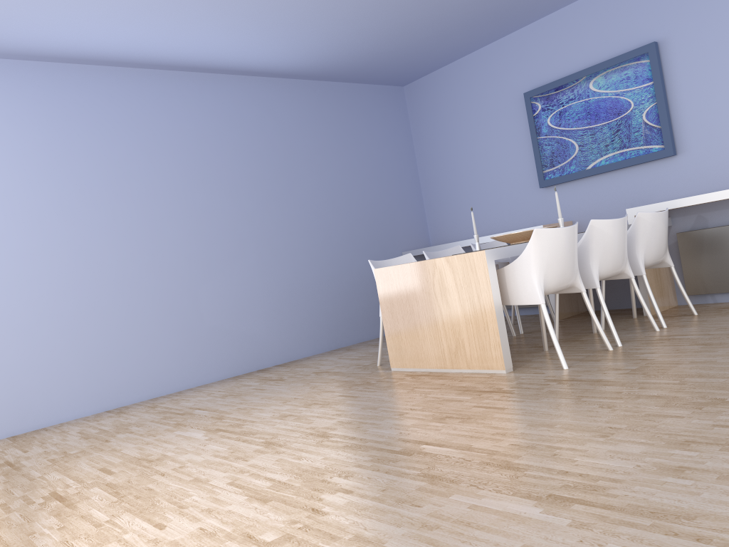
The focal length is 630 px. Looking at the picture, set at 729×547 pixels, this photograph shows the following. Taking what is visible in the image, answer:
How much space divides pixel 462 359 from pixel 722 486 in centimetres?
222

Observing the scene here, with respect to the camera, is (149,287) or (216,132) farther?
(216,132)

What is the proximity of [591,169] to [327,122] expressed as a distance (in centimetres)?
262

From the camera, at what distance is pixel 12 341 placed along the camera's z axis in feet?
14.7

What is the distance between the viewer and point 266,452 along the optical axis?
2810 millimetres

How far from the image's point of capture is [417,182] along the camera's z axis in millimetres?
7159

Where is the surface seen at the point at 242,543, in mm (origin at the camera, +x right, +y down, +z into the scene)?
(-358, 790, 1852)

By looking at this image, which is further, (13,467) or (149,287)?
(149,287)

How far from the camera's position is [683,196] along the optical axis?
5.00 metres

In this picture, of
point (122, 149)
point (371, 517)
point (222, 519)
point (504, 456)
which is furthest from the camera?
point (122, 149)

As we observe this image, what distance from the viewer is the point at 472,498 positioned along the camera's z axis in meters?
1.89

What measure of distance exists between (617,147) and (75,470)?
4.62 meters

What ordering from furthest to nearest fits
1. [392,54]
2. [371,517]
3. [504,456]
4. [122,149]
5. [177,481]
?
[392,54]
[122,149]
[177,481]
[504,456]
[371,517]

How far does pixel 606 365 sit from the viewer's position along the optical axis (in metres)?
3.37

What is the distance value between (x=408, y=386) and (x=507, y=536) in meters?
2.14

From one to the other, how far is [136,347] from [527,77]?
4227mm

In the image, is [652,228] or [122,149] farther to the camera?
[122,149]

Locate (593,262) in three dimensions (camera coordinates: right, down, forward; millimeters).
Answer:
(1432, -69, 3951)

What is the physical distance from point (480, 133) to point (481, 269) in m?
3.16

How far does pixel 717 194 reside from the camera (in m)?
4.37

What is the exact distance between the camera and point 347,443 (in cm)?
273

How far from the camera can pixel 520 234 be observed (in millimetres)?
4466

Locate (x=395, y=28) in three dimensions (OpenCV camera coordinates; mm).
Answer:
(263, -2080, 5371)
